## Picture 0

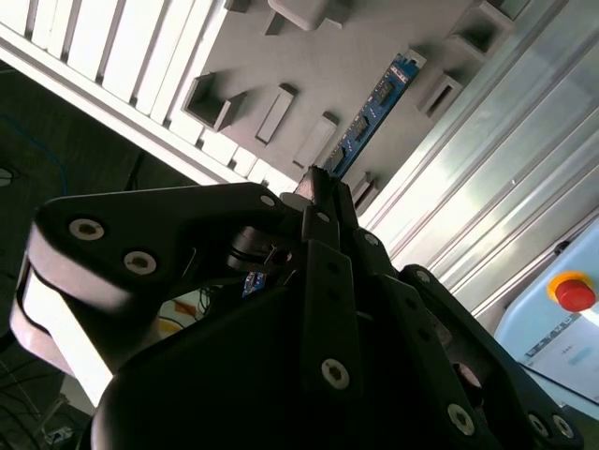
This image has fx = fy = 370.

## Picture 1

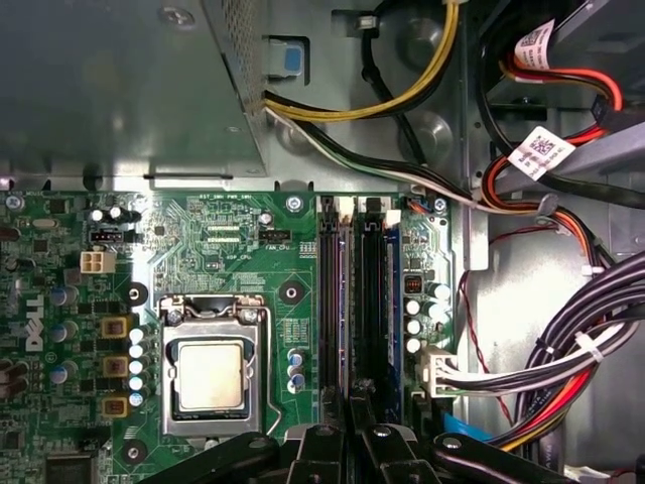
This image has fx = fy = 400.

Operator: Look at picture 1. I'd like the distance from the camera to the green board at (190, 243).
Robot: Approx. 19.4 centimeters.
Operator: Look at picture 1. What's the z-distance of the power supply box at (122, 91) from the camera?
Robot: Approx. 10.0 centimeters.
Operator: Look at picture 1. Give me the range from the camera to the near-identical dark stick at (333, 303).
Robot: Approx. 18.5 centimeters.
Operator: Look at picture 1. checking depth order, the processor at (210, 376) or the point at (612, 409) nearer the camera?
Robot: The processor at (210, 376).
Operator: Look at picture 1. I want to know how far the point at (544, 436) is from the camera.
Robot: Approx. 15.0 centimeters.
